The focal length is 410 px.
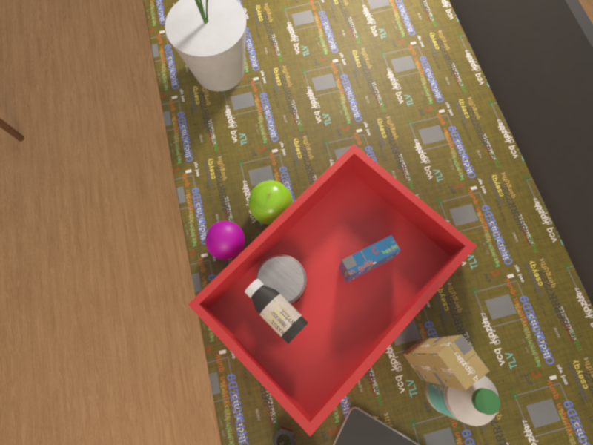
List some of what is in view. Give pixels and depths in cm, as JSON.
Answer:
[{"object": "ball", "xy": [224, 239], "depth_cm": 67.1}, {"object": "bottle", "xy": [276, 311], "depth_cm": 61.9}, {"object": "box", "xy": [368, 258], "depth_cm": 65.4}]

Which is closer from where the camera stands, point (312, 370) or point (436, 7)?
point (312, 370)

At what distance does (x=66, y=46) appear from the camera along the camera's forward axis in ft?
6.076

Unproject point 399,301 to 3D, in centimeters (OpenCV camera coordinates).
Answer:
(17.5, 13.4, 69.7)

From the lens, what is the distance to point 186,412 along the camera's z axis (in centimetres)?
138.1

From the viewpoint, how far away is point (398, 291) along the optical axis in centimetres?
70.2

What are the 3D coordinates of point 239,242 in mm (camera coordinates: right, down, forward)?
(-95, 33, 686)

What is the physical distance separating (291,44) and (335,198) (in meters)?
0.357

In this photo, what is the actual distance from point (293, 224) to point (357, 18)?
48.6 centimetres

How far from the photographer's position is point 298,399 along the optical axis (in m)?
0.654

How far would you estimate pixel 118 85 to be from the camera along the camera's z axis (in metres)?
1.782

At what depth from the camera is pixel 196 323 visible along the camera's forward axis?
146.9 centimetres

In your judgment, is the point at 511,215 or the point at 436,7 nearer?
the point at 511,215

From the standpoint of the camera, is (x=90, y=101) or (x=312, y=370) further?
(x=90, y=101)

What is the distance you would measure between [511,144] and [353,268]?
412mm

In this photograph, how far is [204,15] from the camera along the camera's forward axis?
0.707 meters

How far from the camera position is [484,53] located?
89.6 centimetres

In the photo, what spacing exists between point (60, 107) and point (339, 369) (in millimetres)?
1697
